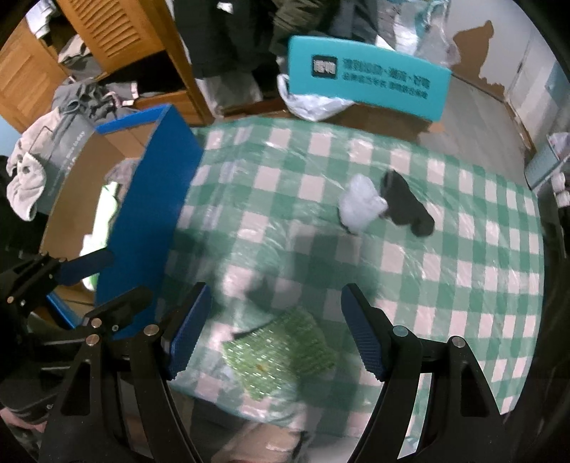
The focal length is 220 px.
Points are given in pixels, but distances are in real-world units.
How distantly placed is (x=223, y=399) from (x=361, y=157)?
1.172 ft

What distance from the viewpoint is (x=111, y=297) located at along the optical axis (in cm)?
17.9

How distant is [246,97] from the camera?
0.706m

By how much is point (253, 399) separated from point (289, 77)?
542 millimetres

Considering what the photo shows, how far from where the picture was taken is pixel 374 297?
0.232m

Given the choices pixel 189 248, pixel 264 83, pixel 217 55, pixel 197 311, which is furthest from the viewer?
pixel 264 83

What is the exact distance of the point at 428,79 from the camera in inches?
11.13

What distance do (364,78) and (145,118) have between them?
0.404 meters

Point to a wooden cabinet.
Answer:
[118,32]

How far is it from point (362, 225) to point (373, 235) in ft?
0.144

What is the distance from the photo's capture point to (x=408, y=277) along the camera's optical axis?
0.233 m

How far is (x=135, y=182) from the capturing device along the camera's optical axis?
0.661ft

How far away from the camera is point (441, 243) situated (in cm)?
23.6

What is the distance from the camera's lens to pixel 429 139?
69.0cm

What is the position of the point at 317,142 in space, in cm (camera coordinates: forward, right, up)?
(29.4, 6.0, 12.6)

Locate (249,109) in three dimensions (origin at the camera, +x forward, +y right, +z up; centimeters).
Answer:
(71.6, -9.5, 44.1)

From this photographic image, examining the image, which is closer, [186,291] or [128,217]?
[128,217]

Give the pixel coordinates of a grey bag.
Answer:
(67, 142)

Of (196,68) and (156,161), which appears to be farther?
(196,68)
